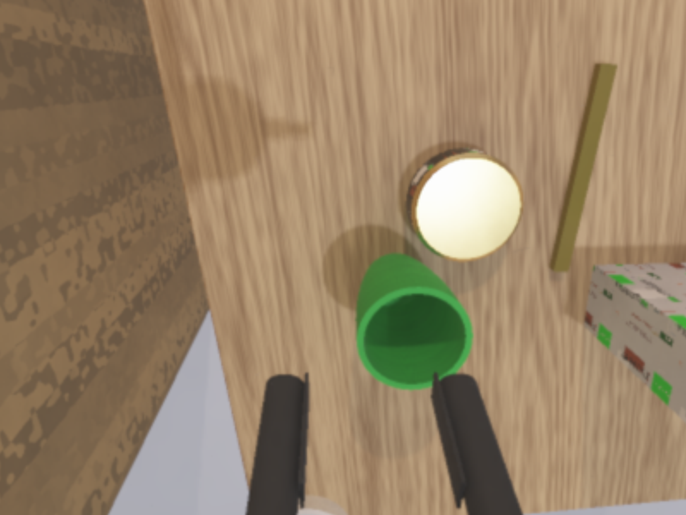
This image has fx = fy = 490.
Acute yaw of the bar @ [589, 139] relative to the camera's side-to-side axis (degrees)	86°
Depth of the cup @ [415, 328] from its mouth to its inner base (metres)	0.098 metres
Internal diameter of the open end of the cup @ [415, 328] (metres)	0.069 metres
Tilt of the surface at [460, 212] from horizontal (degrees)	0°
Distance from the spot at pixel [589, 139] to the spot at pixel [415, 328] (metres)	0.199 metres
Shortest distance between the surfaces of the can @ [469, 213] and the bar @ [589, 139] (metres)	0.045 metres
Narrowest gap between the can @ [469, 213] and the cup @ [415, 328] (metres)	0.011 metres
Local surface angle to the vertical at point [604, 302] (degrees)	0°
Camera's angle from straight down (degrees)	20°
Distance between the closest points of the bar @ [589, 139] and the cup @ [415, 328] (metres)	0.102 metres
